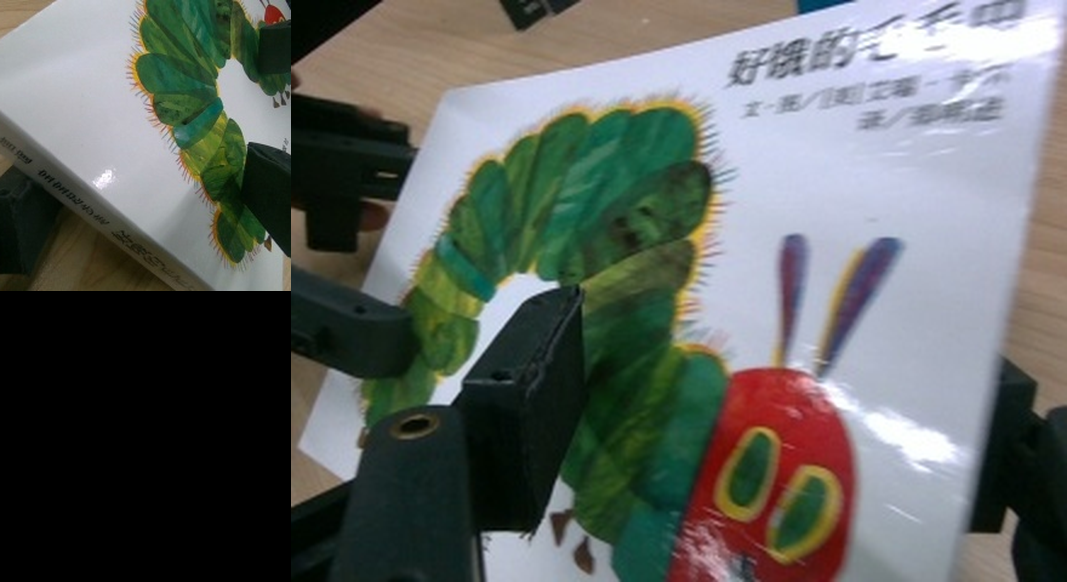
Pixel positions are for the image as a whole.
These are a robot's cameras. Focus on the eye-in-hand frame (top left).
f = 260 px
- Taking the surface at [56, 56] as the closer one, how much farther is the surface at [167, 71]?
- roughly 0.022 m
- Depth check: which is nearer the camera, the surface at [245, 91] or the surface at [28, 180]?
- the surface at [28, 180]
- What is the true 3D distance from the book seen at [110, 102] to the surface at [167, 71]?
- roughly 0.026 m
